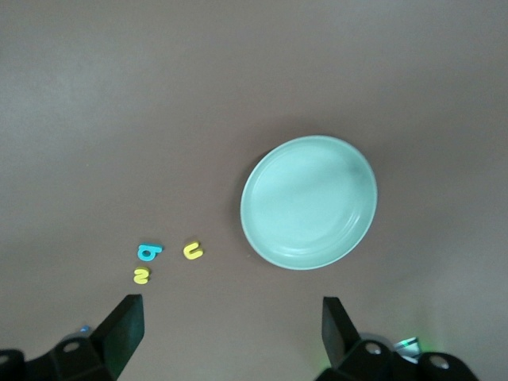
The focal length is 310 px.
- How wide must the gripper open to fit around the blue plate at pixel column 309, row 198? Use centimetres.
- Just about 19.6 cm.
- Estimate how far from the lens the blue plate at pixel column 309, row 198 is. Use centimetres.
- Depth: 45.1 cm.
